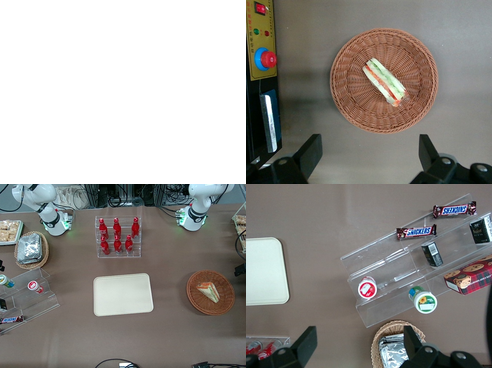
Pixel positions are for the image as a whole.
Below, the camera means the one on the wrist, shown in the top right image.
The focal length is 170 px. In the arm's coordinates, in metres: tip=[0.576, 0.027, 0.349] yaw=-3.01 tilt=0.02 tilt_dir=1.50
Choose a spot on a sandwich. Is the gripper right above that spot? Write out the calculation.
Sandwich: at (384, 82)
Going straight down, the gripper lands at: (378, 86)
Error right in the picture ~ 0.014 m
Error up in the picture ~ 0.010 m
Picture right, in the arm's axes = (cos(yaw), sin(yaw)) = (cos(-3.01), sin(-3.01)) = (-0.991, -0.131)
Picture up, in the arm's axes = (-sin(yaw), cos(yaw)) = (0.131, -0.991)
Move = error right * picture right + error up * picture up = 0.014 * (-0.991, -0.131) + 0.010 * (0.131, -0.991) = (-0.013, -0.012) m
New position = tip + move = (0.576, 0.027) + (-0.013, -0.012) = (0.563, 0.015) m
Distance to move = sqrt((-0.013)**2 + (-0.012)**2) = 0.018 m
Lined up (within 0.02 m)? 0.018 < 0.02, so yes
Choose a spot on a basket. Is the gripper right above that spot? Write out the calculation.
Basket: at (348, 106)
Going straight down, the gripper lands at: (378, 86)
Error right in the picture ~ -0.090 m
Error up in the picture ~ -0.071 m
Picture right, in the arm's axes = (cos(yaw), sin(yaw)) = (cos(-3.01), sin(-3.01)) = (-0.991, -0.131)
Picture up, in the arm's axes = (-sin(yaw), cos(yaw)) = (0.131, -0.991)
Move = error right * picture right + error up * picture up = -0.090 * (-0.991, -0.131) + (-0.071) * (0.131, -0.991) = (0.080, 0.082) m
New position = tip + move = (0.576, 0.027) + (0.080, 0.082) = (0.656, 0.109) m
Distance to move = sqrt(0.080**2 + 0.082**2) = 0.115 m
Lined up (within 0.02 m)? 0.115 >= 0.02, so no
